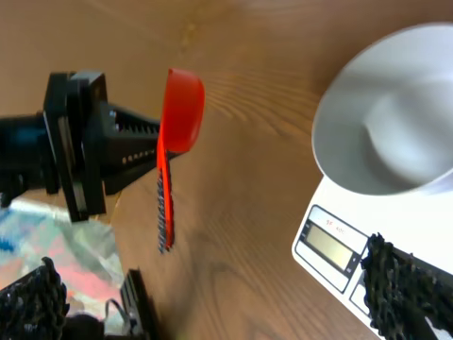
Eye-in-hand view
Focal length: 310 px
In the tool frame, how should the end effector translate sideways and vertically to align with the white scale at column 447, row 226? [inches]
Move the gripper 6in to the right and 2in down.

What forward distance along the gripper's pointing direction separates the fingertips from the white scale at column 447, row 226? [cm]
10cm or so.

